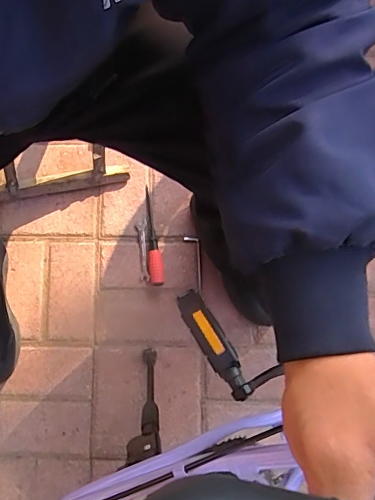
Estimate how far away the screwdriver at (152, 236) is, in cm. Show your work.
Opposite edges: (147, 185), (153, 286)
Physical span across the view ≈ 20.1 cm
Apparent span = √((153 - 147)² + (286 - 185)²) = 101 px
Focal length ≈ 440 px
Depth = focal length × physical span / apparent span = 440 × 20.1 / 101 = 87.6 cm
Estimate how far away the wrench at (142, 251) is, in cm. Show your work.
Opposite edges: (139, 222), (146, 283)
Physical span across the view ≈ 12.1 cm
Apparent span = √((146 - 139)² + (283 - 222)²) = 61 px
Depth = focal length × physical span / apparent span = 440 × 12.1 / 61 = 87.3 cm
